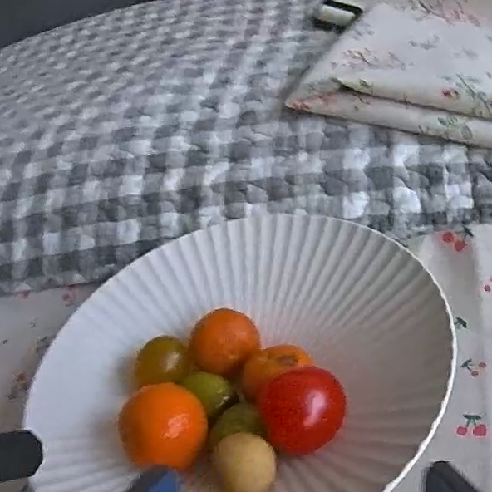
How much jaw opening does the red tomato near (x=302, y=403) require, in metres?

0.036 m.

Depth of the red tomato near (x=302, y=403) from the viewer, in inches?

10.1 in.

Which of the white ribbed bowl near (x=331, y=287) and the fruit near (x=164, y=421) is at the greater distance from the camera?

The white ribbed bowl.

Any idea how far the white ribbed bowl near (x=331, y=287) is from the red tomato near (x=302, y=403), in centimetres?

9.0 cm.

